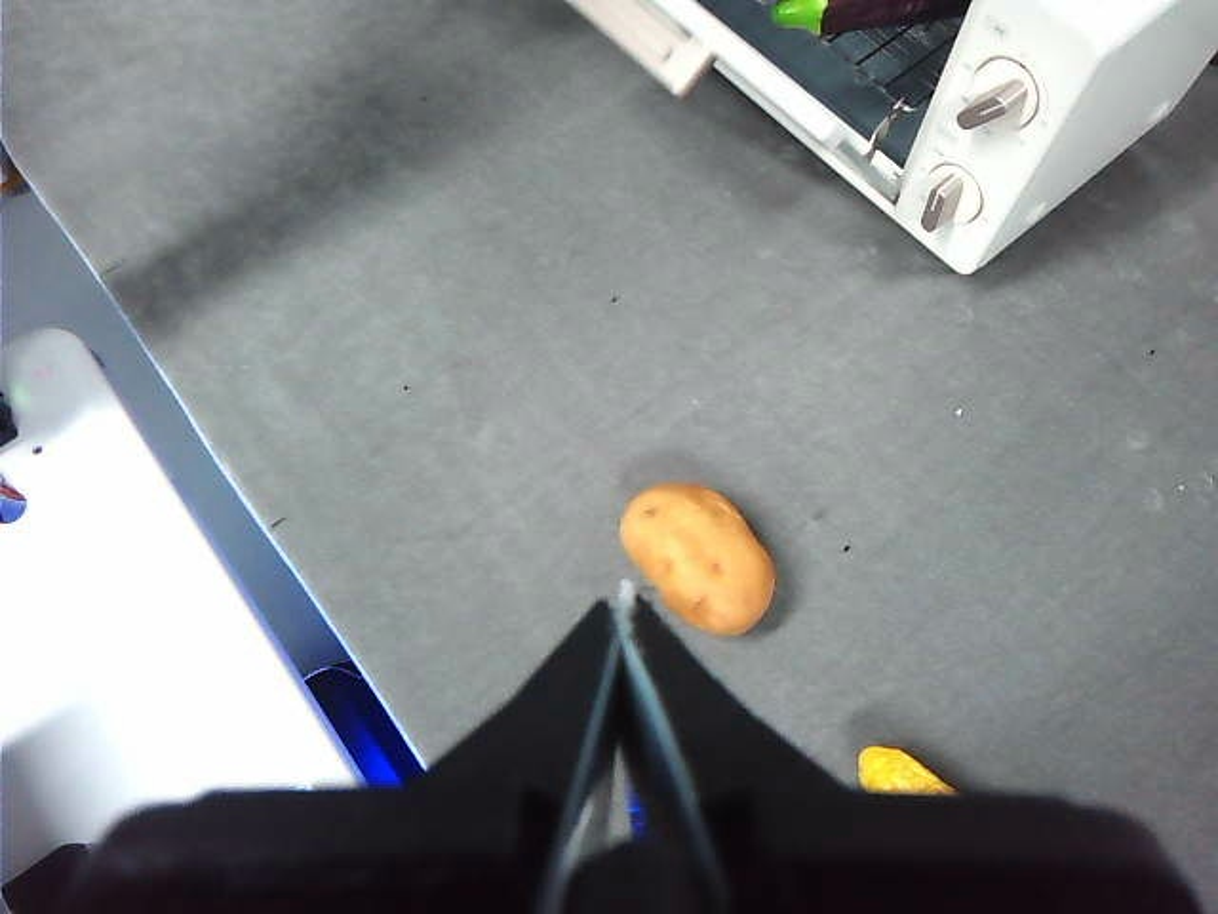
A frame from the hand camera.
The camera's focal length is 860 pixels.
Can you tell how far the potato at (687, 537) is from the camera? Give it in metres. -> Approximately 0.440 metres
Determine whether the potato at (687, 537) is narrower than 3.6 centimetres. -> No
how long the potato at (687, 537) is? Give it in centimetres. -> Approximately 8.9 centimetres
